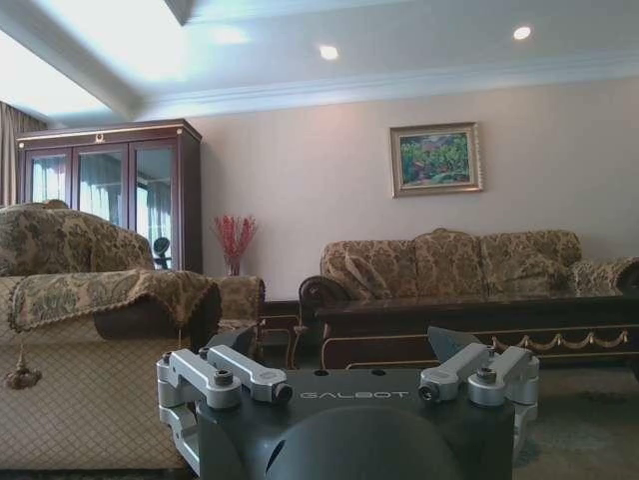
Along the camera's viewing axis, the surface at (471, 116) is 3.40 metres out.
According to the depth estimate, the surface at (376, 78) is 3.48 metres from the camera.
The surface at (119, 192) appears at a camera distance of 3.23 metres.
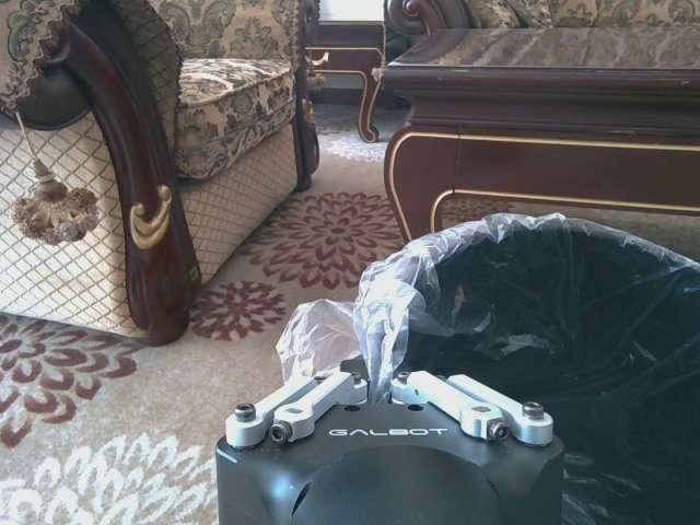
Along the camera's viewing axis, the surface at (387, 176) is 0.72 metres out.
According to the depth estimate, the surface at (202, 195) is 0.88 metres from the camera.
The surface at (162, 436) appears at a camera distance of 0.67 metres.
